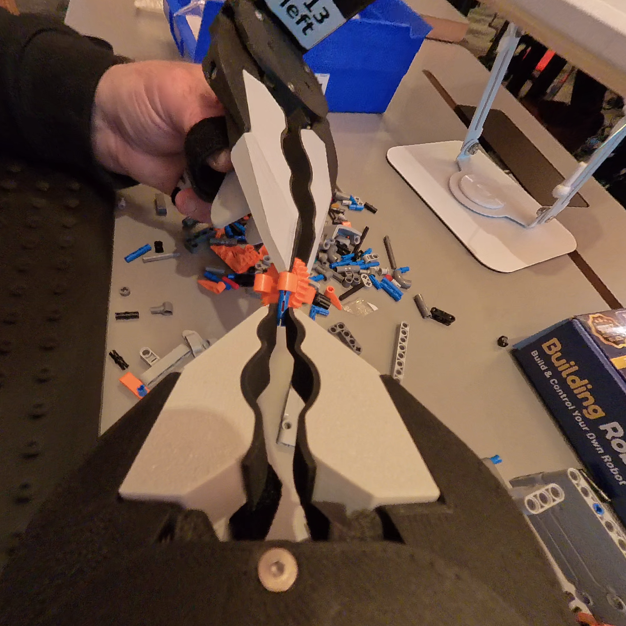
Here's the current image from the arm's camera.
Query: hey which is further back, the grey block at 591,545 or the table at 464,353
Options: the table | the grey block
Result: the table
Query: Does the camera see the white stand at 480,199 from a shorter distance than point 252,157?
Options: No | Yes
Result: No
Query: The dark blue box at 613,395 and the orange gear at 284,283: which is further from the camera?
Options: the orange gear | the dark blue box
Result: the dark blue box
Query: Need the farther of point 177,95 and point 161,455 from the camera.
Options: point 177,95 | point 161,455
Result: point 177,95
Query: In this photo, does point 55,273 lie less than 50 centimeters from the point the shot was taken from?
Options: No | Yes
Result: Yes
